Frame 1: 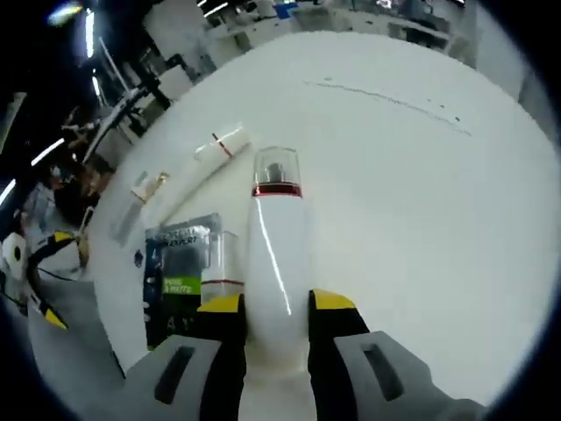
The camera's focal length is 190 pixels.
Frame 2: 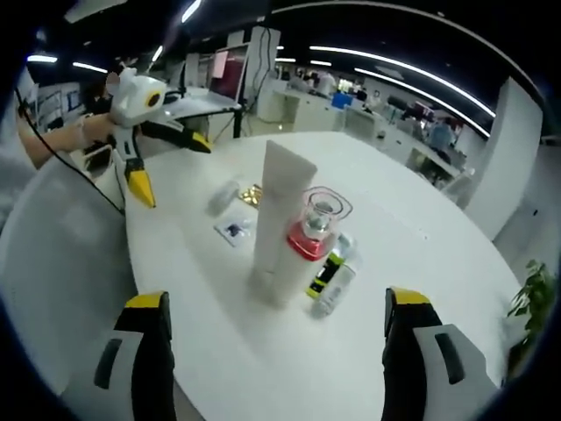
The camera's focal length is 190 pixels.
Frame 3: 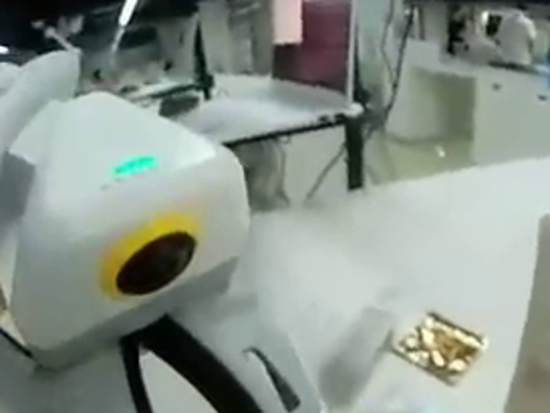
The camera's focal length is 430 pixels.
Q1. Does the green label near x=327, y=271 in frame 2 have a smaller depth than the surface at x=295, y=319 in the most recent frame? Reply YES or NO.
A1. YES

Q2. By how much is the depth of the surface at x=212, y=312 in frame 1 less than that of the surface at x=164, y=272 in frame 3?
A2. 1.1 inches

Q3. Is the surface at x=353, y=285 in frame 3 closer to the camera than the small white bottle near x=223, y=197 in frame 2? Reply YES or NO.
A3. NO

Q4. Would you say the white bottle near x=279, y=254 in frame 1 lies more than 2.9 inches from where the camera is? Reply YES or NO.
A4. YES

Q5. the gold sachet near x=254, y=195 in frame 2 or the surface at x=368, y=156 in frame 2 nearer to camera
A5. The gold sachet near x=254, y=195 in frame 2

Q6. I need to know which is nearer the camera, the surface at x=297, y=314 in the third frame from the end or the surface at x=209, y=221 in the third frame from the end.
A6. The surface at x=297, y=314 in the third frame from the end

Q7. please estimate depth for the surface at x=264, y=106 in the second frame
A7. Roughly 128.5 inches

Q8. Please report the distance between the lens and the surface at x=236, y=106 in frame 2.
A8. Roughly 22.3 inches

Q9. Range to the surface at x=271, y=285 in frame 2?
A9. Roughly 9.5 inches

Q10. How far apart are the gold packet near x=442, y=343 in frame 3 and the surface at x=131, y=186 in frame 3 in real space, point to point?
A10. Roughly 12.1 inches

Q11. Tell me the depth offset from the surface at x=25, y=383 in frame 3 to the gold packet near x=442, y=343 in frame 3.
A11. Roughly 2.2 inches

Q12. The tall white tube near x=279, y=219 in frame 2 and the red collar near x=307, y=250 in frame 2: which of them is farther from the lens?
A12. The tall white tube

